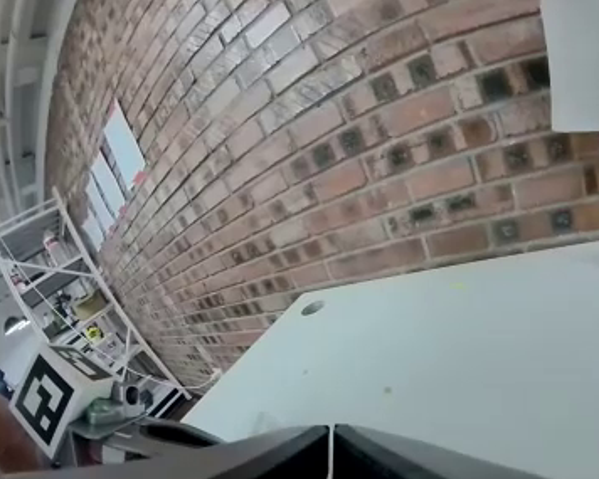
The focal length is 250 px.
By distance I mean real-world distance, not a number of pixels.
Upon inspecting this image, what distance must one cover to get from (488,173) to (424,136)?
0.126 m

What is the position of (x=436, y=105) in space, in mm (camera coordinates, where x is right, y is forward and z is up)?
(218, 383, 236)

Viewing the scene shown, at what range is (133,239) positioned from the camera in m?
1.177

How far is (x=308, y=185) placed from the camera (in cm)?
57.2

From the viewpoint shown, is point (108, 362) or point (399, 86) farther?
point (108, 362)

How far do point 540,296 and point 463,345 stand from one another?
139 millimetres

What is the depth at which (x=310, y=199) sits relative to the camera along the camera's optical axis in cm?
58.2

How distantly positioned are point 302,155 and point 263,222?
0.211 metres

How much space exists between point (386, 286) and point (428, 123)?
1.046ft

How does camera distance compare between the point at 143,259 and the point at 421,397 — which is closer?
the point at 421,397

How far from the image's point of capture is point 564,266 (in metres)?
0.270

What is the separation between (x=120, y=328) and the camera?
74.98 inches

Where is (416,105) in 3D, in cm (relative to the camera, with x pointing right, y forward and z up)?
(19.0, 40.2, 23.9)

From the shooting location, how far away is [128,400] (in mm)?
182

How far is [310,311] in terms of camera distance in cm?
55.4

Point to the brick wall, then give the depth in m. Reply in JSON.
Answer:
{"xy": [344, 78], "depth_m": 0.452}

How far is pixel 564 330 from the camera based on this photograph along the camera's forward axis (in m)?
0.179

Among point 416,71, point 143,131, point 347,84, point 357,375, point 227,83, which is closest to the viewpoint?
point 357,375
